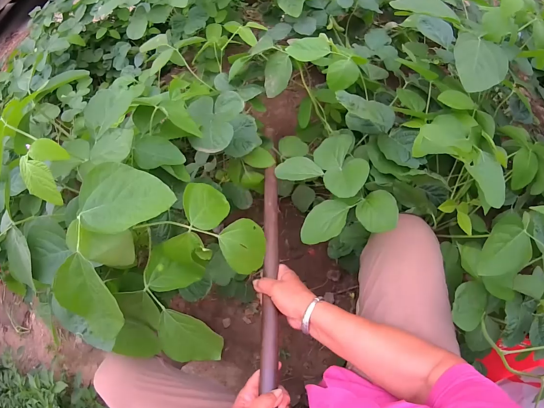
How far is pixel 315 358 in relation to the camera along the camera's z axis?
73.1 cm

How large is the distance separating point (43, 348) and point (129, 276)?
3.045ft

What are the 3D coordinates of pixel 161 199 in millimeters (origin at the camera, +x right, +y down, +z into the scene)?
(-110, -5, 286)

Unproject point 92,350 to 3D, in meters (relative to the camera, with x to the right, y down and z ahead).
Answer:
(-0.630, 0.510, 0.822)

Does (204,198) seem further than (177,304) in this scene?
No

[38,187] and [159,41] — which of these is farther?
[159,41]

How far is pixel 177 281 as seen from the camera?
12.95 inches

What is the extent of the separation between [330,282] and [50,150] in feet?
2.341

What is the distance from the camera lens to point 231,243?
31.8 cm

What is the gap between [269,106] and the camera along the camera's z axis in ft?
3.367

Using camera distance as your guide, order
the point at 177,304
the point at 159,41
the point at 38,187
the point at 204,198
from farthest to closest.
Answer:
the point at 177,304 → the point at 159,41 → the point at 204,198 → the point at 38,187

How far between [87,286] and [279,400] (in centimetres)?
26.4

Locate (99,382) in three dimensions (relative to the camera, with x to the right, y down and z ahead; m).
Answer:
(-0.267, 0.277, 0.349)

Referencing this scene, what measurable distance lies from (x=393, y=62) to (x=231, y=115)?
1.482 feet

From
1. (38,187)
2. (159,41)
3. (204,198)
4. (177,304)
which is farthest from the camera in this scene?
(177,304)

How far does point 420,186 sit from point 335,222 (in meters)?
0.169

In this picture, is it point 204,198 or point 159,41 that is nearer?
point 204,198

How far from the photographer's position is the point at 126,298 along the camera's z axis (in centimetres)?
33.7

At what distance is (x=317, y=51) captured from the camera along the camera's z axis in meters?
0.495

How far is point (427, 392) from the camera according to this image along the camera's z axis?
10.10 inches

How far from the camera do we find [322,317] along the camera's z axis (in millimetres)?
363

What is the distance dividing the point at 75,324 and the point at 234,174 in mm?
416

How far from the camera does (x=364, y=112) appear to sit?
431mm
